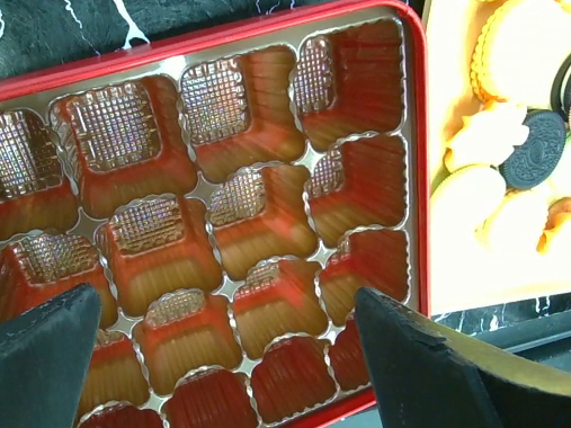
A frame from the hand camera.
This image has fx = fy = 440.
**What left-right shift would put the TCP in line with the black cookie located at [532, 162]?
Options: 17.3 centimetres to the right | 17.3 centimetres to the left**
17.3 centimetres to the right

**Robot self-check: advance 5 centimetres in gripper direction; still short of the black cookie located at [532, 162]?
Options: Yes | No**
Yes

